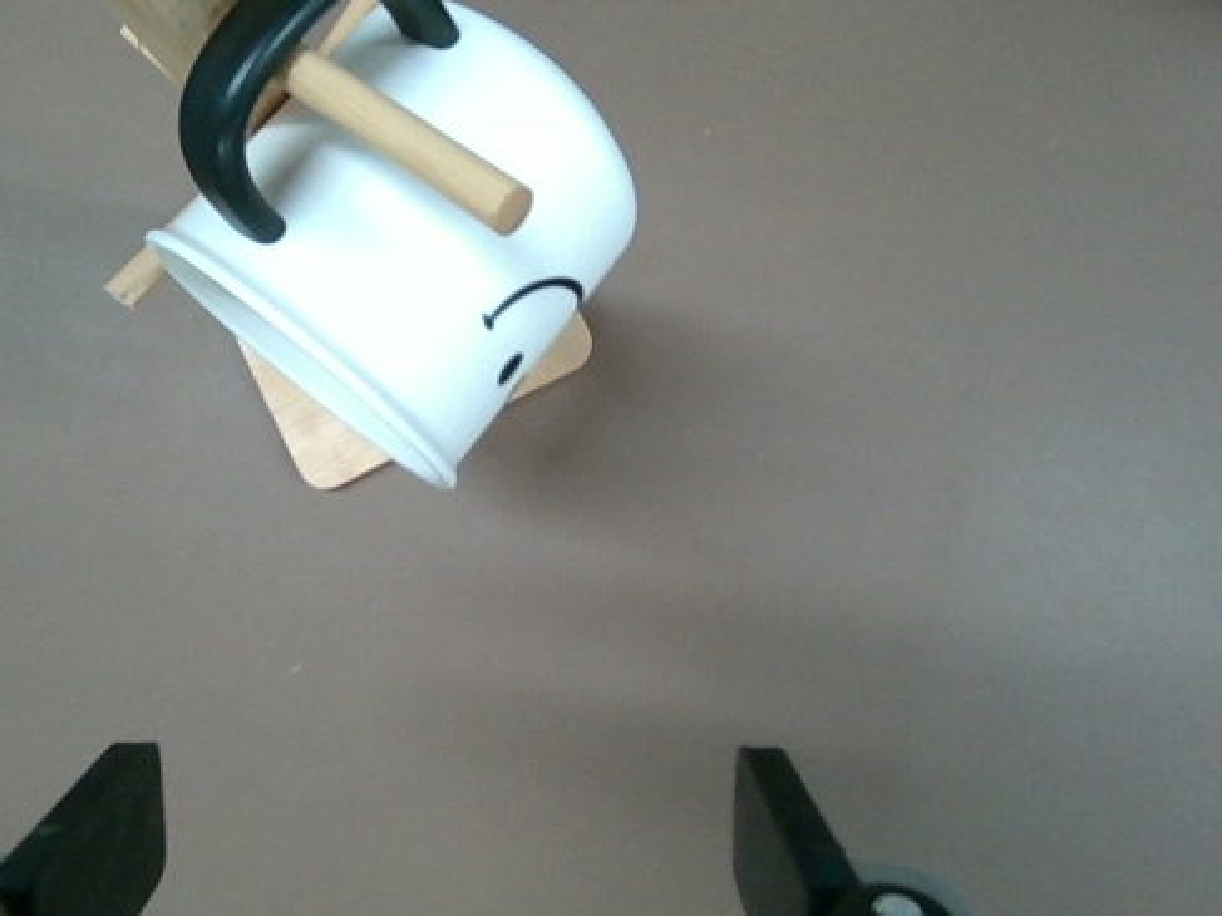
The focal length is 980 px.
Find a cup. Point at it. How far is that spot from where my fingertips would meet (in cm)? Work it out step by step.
Where the fingertips would meet: at (448, 800), depth ~ 16.4 cm
Cup: at (405, 314), depth ~ 20.5 cm
Ahead = object depth - fingertip depth = 20.5 - 16.4 = 4.1 cm
Right of the fingertips ~ -1.2 cm
Down from the fingertips ~ -8.7 cm
Straight-line distance = sqrt(ahead**2 + right**2 + down**2) = sqrt(4.1**2 + (-1.2)**2 + (-8.7)**2) = 9.7 cm
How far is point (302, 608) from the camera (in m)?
0.493
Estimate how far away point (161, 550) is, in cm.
49.7
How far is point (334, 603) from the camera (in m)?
0.493
